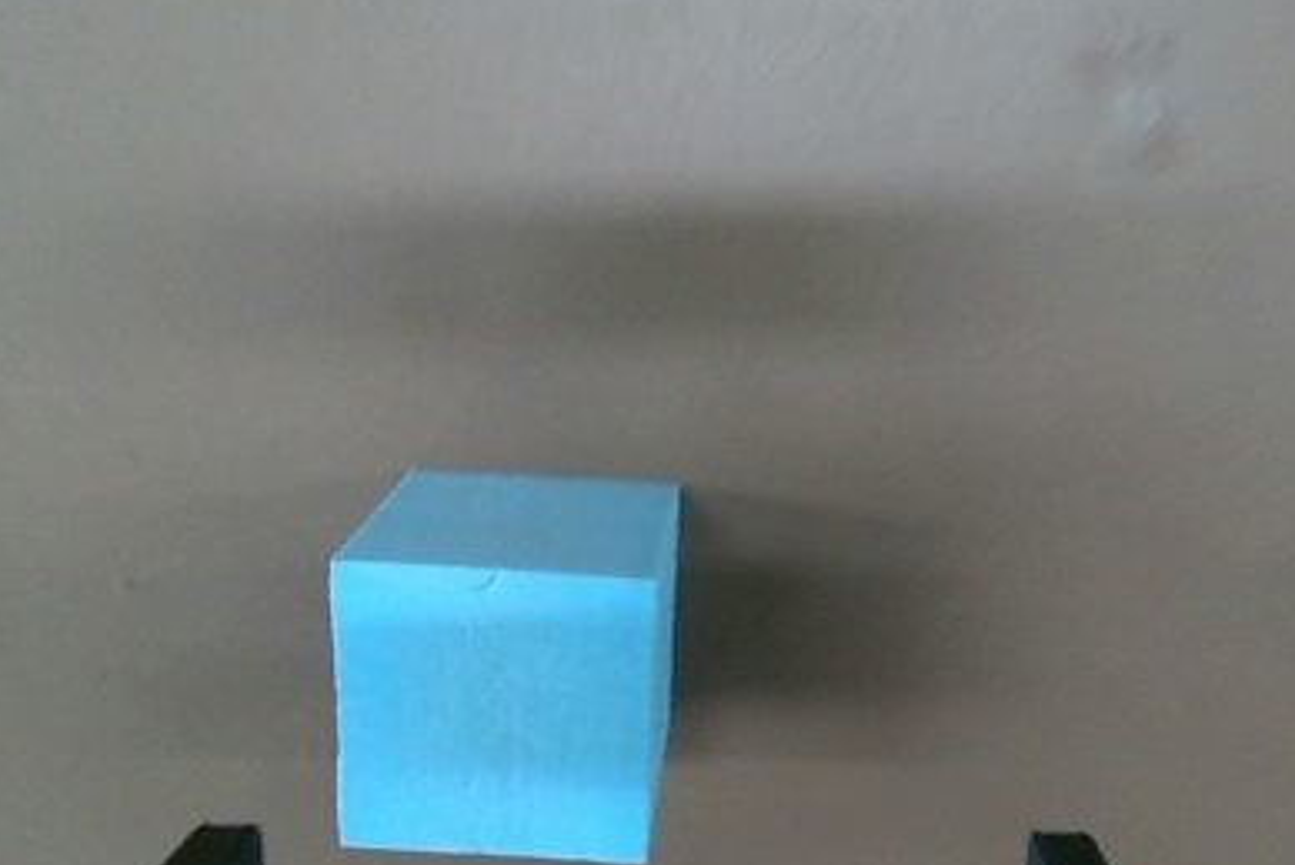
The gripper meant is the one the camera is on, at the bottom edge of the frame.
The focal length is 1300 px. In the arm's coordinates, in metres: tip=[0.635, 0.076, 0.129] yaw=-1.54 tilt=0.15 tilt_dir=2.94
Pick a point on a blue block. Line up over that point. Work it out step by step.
Blue block: at (502, 606)
Where the gripper would land: (707, 493)
Error right in the picture: about -0.037 m
Error up in the picture: about -0.003 m
Picture right, in the arm's axes = (cos(yaw), sin(yaw)) = (cos(-1.54), sin(-1.54)) = (0.031, -1.000)
Picture up, in the arm's axes = (-sin(yaw), cos(yaw)) = (1.000, 0.031)
Move = error right * picture right + error up * picture up = -0.037 * (0.031, -1.000) + (-0.003) * (1.000, 0.031) = (-0.004, 0.037) m
Goal = tip + move = (0.635, 0.076) + (-0.004, 0.037) = (0.631, 0.113) m
Length of the move = sqrt((-0.004)^2 + 0.037^2) = 0.037 m
Already lined up (within 0.02 m)? 0.037 >= 0.02, so no
